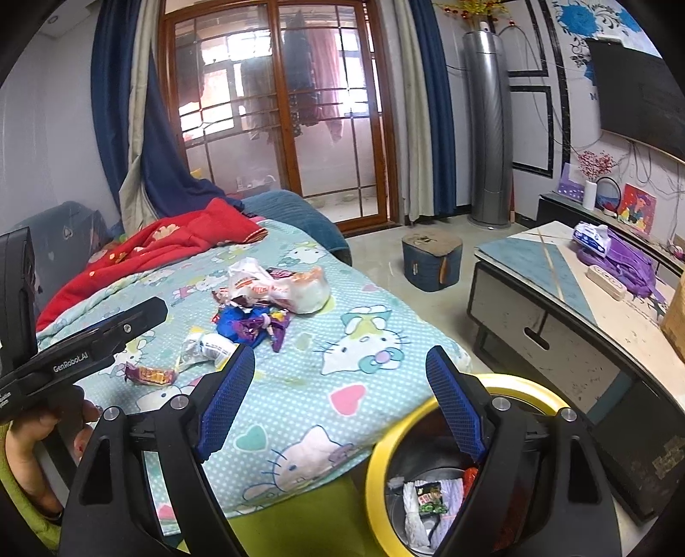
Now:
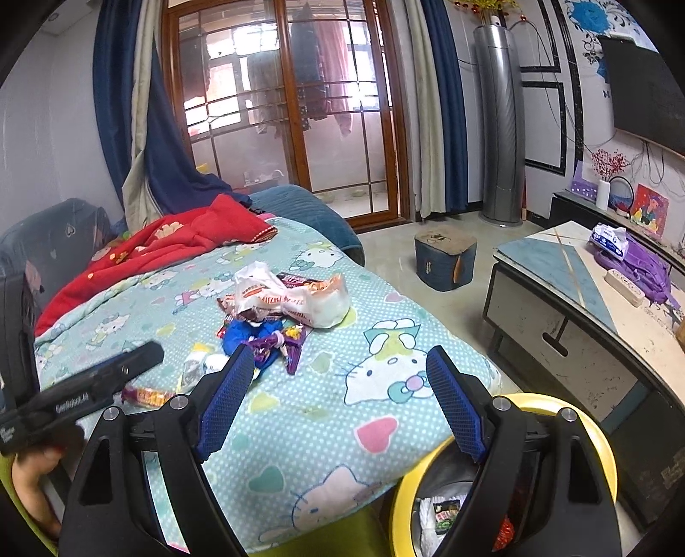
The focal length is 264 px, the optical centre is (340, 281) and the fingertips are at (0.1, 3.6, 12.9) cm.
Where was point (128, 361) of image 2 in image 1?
[130, 319]
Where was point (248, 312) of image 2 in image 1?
[239, 298]
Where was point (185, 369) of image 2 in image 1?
[183, 349]
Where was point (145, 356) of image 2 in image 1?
[148, 315]
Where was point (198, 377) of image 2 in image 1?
[195, 355]
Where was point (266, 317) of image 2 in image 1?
[255, 303]
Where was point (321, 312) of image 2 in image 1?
[303, 298]
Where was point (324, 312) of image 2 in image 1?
[305, 298]
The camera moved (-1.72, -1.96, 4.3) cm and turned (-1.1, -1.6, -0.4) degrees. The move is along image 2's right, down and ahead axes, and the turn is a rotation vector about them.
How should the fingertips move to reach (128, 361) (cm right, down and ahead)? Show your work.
Match in image 1: (130, 319)
Lens distortion: too large to triangulate
Depth ≈ 12.3 cm
Right of the camera ≈ -13.7 cm
Down from the camera ≈ 5.2 cm
From the fingertips = (right, down, depth) - fingertips = (-13.7, 5.2, 12.3) - (0.1, 3.6, 12.9) = (-13.8, 1.6, -0.6) cm
Would closing now pinch that exact spot? no
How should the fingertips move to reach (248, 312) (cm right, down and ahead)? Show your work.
Match in image 1: (239, 298)
Lens distortion: small
With the camera's turn undone = (239, 298) rotated by (1.1, 1.6, 0.4) degrees = (247, 292)
Shift in y = 292 - 312 = -20 px
Pixels from centre = 292 - 281 = 11 px
Depth = (focal length × move down - pixels from centre × move ahead) / shift = (264 × (-1.96) - 11 × 4.3) / (-20) = (-517.44 - 47.3) / (-20) = -564.74 / (-20) = 28.2 cm
Right of the camera ≈ -10.4 cm
Down from the camera ≈ 3.4 cm
From the fingertips = (right, down, depth) - fingertips = (-10.4, 3.4, 28.2) - (0.1, 3.6, 12.9) = (-10.5, -0.2, 15.3) cm
Would closing now pinch that exact spot? no
